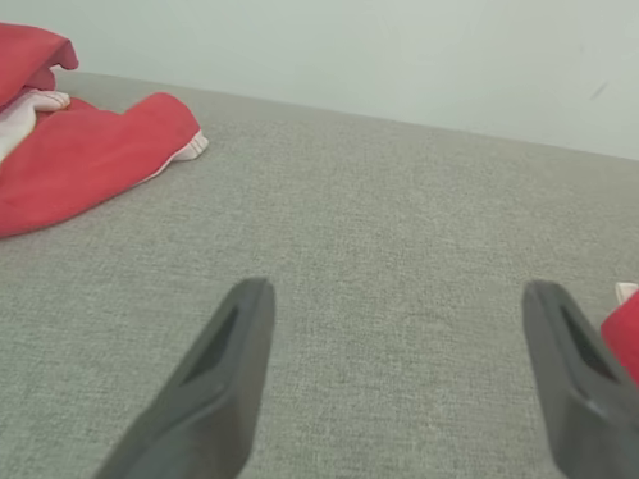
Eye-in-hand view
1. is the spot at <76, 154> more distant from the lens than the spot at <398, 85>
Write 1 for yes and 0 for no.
0
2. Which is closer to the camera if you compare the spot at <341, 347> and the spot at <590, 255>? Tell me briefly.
The spot at <341, 347>, it seems.
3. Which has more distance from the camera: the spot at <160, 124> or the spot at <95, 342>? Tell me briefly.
The spot at <160, 124> lies farther out.
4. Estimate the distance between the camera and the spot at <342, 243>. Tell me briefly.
That's 29.5cm.
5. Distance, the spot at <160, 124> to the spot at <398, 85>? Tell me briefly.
Looks like 34.9cm.
